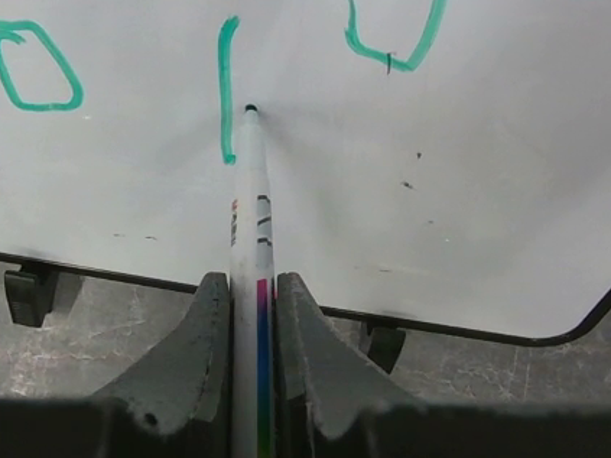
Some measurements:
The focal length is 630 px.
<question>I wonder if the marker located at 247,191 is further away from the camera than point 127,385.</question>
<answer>Yep</answer>
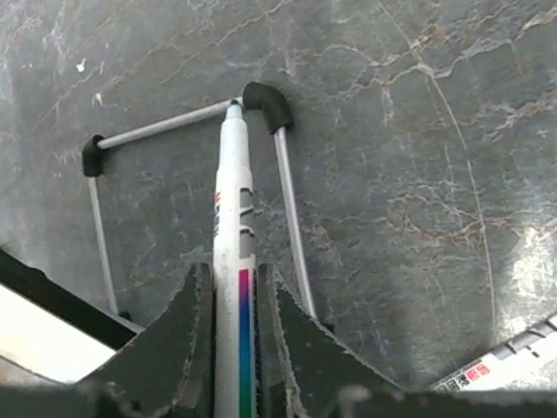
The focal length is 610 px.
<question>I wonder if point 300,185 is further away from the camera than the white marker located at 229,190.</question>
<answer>Yep</answer>
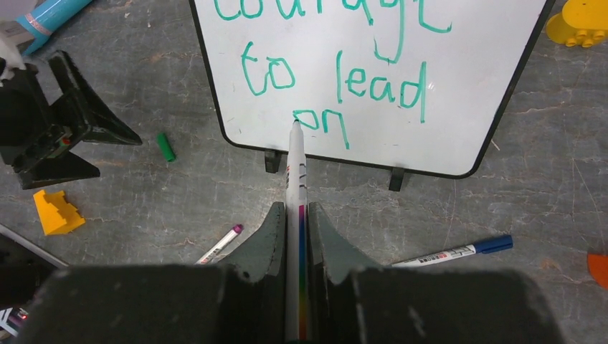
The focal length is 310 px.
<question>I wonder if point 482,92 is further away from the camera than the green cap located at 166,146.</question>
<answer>Nope</answer>
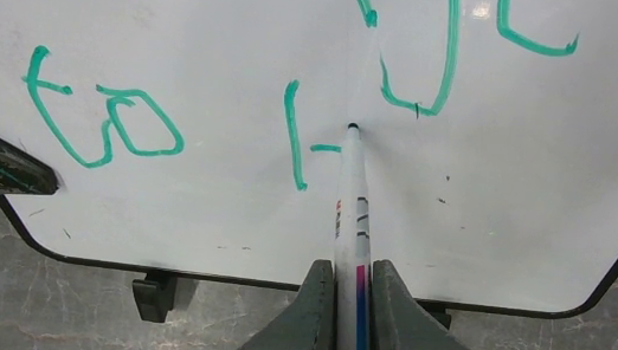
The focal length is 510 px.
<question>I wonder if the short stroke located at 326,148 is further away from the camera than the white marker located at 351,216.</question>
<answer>Yep</answer>
